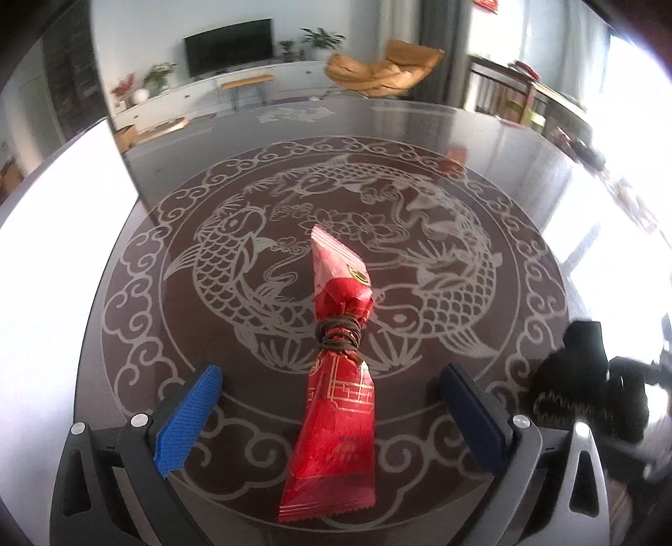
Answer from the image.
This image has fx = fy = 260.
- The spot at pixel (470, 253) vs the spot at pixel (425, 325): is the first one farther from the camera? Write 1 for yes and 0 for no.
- 1
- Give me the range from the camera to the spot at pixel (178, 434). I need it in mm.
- 66 millimetres
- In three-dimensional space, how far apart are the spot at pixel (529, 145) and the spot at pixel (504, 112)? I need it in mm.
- 1762 millimetres
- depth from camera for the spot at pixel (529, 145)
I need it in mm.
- 333 millimetres
